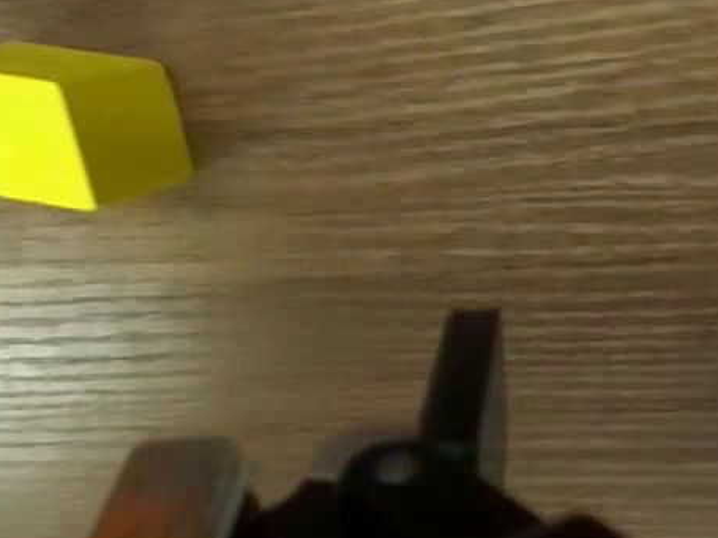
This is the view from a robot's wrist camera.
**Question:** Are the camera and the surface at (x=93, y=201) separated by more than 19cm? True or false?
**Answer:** true

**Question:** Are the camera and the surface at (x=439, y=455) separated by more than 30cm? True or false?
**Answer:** false

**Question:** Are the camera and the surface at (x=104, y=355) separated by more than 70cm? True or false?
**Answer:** false

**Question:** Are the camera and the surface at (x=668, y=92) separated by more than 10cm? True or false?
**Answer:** true

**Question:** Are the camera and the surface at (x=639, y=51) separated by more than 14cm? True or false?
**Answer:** true

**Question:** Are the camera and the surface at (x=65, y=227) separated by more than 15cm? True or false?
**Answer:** true

